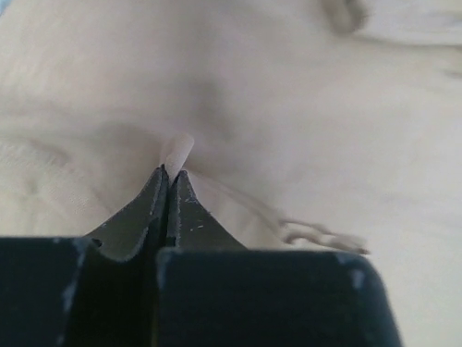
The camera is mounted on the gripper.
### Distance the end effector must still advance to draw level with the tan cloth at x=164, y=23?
5.3 cm

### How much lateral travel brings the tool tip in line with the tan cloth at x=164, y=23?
0.4 cm to the left

